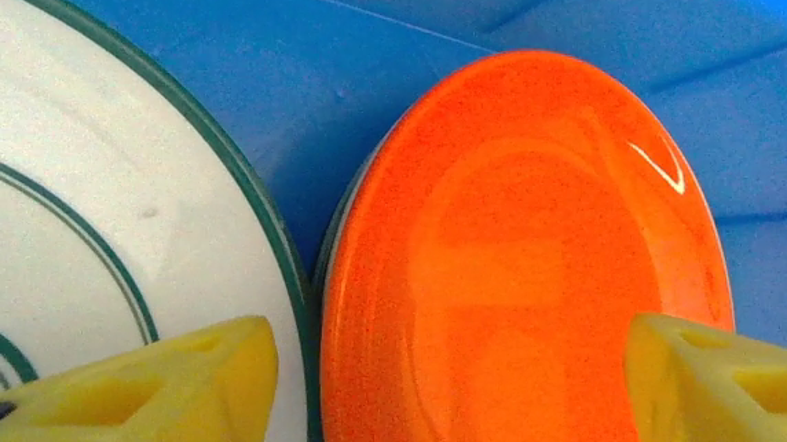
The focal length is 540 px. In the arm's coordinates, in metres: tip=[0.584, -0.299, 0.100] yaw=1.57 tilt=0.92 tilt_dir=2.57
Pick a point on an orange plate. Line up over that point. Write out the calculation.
Orange plate: at (523, 266)
Where the gripper would land: (372, 335)
Error right in the image ~ 0.052 m
Error up in the image ~ 0.016 m
Image right, in the arm's axes = (cos(yaw), sin(yaw)) = (cos(1.57), sin(1.57)) = (0.001, 1.000)
Image up, in the arm's axes = (-sin(yaw), cos(yaw)) = (-1.000, 0.001)
Move = error right * image right + error up * image up = 0.052 * (0.001, 1.000) + 0.016 * (-1.000, 0.001) = (-0.016, 0.052) m
Target = tip + move = (0.584, -0.299) + (-0.016, 0.052) = (0.568, -0.247) m
Distance to move = sqrt((-0.016)**2 + 0.052**2) = 0.054 m
Lined up before moving (within 0.02 m)? 0.054 >= 0.02, so no
